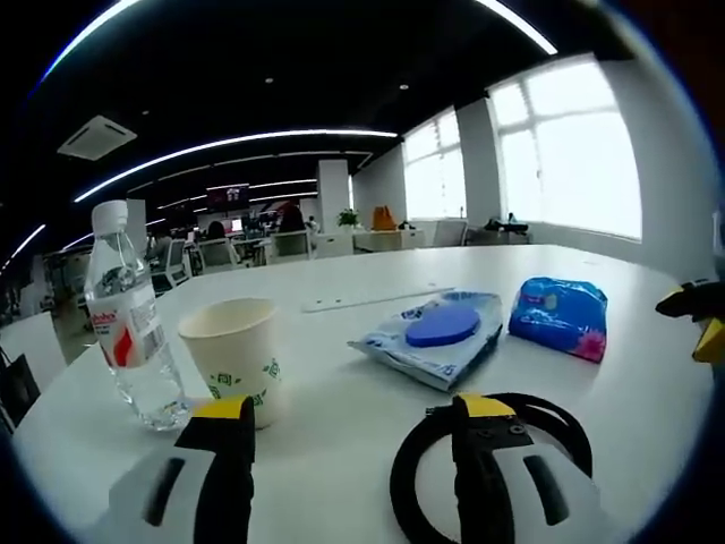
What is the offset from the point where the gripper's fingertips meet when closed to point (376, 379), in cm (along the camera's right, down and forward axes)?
(1.6, 3.2, 8.2)

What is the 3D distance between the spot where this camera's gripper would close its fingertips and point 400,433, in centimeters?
5.9

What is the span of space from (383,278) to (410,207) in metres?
4.422

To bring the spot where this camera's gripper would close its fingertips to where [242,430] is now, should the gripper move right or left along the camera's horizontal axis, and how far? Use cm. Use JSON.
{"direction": "left", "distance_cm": 4.4}

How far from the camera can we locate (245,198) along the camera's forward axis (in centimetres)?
298.7

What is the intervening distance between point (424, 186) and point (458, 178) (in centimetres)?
91.9

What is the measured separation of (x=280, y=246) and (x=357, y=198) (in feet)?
12.921

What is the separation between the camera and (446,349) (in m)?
0.214

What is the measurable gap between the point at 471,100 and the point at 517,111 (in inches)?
33.88

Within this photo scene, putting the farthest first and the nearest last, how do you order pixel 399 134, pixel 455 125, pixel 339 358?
pixel 399 134
pixel 455 125
pixel 339 358

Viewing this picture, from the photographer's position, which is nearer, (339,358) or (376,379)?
(376,379)

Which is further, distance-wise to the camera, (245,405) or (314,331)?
(314,331)

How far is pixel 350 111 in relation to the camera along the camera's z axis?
321.8 centimetres

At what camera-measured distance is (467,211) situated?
3.140 meters

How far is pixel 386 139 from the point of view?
4.613 meters

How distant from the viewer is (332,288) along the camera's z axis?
0.522 metres

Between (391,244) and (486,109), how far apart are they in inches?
98.52

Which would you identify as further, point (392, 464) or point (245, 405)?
point (392, 464)

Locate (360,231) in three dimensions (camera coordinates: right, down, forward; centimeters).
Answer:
(-0.5, -82.8, 354.7)

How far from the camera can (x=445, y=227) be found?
8.186 ft

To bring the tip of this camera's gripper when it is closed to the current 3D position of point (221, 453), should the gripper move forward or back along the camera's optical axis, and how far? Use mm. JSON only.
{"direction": "back", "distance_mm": 66}

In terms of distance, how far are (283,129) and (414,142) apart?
2478mm

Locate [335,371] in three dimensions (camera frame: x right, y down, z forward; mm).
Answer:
(-24, 80, 222)

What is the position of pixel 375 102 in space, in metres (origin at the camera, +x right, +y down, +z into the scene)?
(0.227, -2.902, 2.977)

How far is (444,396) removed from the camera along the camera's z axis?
0.562ft

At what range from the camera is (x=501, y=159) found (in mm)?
2322

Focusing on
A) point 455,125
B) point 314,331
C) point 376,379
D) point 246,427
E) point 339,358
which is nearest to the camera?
point 246,427
